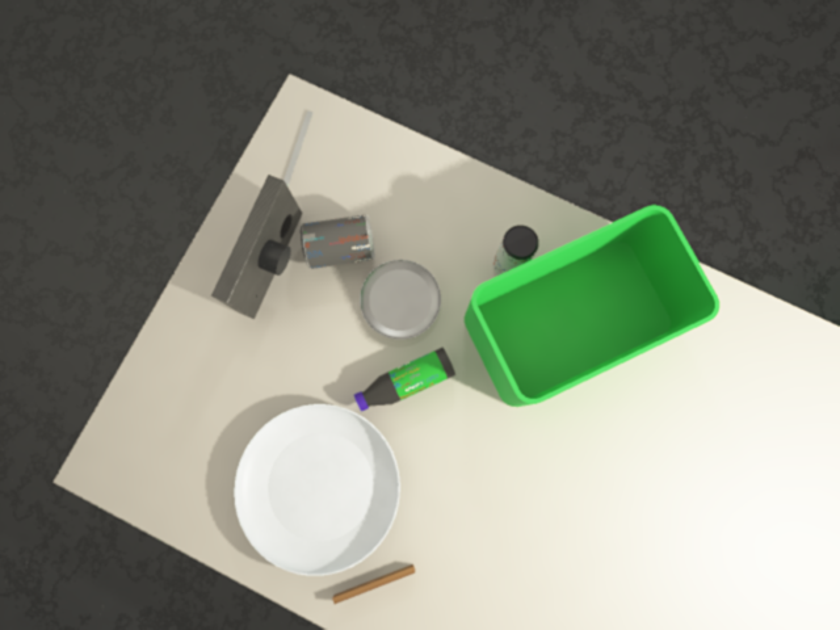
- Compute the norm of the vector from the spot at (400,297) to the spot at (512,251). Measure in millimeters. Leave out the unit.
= 216
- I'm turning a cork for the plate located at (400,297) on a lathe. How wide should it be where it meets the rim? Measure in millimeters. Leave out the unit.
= 131
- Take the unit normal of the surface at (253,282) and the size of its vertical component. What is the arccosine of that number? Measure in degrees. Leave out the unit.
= 90
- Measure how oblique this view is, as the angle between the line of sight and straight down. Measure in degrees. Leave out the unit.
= 10
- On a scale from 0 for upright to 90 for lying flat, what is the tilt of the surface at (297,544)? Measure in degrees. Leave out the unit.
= 73
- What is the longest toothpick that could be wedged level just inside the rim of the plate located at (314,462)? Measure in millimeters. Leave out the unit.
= 247
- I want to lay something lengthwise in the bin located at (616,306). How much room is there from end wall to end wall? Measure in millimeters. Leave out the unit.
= 300
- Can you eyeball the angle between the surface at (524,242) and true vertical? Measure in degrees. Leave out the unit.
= 90
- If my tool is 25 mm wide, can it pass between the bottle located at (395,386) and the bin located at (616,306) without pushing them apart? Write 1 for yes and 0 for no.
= 1
